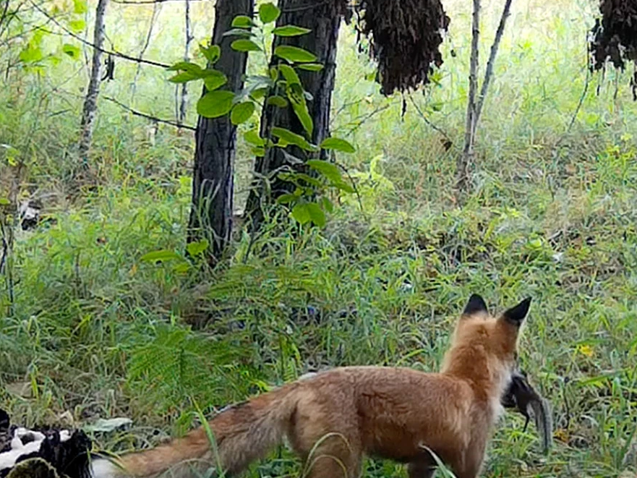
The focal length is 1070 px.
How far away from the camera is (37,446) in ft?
14.0

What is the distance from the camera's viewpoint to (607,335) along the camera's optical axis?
573 cm

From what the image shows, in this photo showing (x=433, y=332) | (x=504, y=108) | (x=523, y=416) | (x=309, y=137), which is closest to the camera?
(x=523, y=416)

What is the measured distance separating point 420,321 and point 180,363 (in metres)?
1.57

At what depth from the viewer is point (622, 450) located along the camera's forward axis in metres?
4.39

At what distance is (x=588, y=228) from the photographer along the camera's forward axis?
298 inches

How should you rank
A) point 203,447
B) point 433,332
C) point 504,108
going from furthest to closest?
1. point 504,108
2. point 433,332
3. point 203,447

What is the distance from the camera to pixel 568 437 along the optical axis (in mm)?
4817

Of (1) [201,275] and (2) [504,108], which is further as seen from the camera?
(2) [504,108]

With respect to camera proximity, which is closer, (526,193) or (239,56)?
(239,56)

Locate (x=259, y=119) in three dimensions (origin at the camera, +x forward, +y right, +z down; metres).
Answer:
(8.47, -0.46, -0.93)

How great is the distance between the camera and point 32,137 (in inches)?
408

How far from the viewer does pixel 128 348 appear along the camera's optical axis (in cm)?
549

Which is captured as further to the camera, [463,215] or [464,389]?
[463,215]

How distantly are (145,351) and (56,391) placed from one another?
55cm

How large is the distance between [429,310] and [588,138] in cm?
423

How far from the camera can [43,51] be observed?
40.4 ft

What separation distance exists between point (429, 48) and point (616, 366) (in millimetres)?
2395

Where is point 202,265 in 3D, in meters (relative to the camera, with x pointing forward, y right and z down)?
(6.45, -0.68, 0.16)

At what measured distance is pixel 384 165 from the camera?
9479 mm

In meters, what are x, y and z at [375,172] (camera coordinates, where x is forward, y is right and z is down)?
(9.01, 0.48, -0.56)

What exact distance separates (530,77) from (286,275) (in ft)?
20.3

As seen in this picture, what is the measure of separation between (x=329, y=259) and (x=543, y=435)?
2280 millimetres
